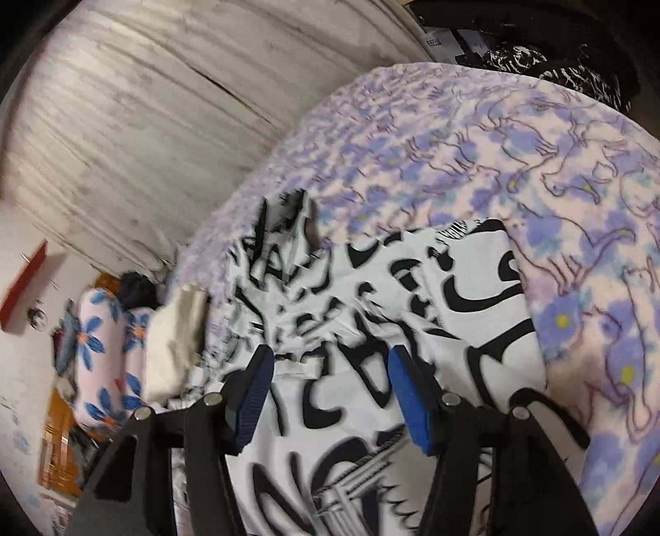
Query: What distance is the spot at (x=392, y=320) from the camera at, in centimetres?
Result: Around 23.2 cm.
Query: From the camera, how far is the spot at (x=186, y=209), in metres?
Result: Looks like 1.253 m.
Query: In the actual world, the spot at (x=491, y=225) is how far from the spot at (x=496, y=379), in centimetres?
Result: About 13.7 cm.
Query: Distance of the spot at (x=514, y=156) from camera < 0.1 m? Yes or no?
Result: no
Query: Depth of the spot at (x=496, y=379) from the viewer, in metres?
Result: About 0.136 m from the camera.
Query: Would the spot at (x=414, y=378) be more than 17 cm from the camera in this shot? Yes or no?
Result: no
